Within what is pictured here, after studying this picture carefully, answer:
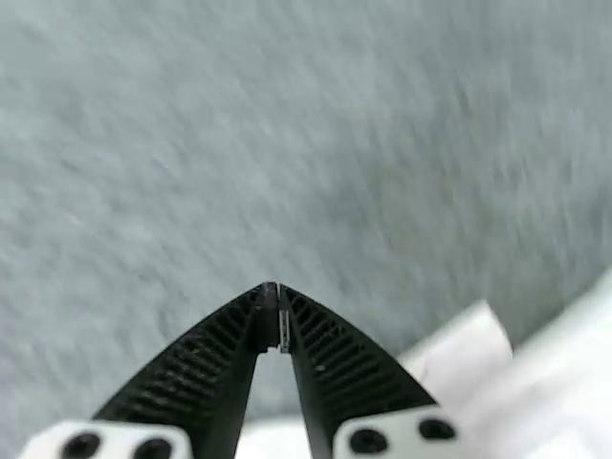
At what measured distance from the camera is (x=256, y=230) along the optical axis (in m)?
0.178

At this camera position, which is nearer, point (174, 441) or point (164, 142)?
point (174, 441)

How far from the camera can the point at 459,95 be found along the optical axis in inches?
7.32

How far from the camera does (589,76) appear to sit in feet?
0.634

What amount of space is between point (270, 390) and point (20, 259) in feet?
0.364

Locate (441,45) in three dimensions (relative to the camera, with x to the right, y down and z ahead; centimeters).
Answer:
(6.2, -7.6, 18.5)

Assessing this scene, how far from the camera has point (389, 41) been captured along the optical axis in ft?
0.597

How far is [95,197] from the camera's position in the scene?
17.1cm

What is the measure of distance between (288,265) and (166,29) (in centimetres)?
10.5

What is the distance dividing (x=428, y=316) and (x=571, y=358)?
2.74 inches

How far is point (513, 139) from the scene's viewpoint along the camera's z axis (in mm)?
189

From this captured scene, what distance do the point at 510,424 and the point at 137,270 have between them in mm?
172

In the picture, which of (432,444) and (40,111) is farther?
(40,111)

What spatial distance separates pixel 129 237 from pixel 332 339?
0.103 metres

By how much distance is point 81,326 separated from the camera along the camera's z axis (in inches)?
6.74

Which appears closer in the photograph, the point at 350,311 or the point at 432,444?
the point at 432,444

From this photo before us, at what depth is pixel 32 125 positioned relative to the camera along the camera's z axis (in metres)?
0.167

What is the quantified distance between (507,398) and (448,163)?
106mm

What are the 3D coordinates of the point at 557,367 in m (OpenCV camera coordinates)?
(0.117, 0.063, 0.194)

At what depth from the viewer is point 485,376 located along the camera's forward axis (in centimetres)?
19.1

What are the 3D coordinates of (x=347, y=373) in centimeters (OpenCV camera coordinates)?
(1.1, 3.2, 9.3)
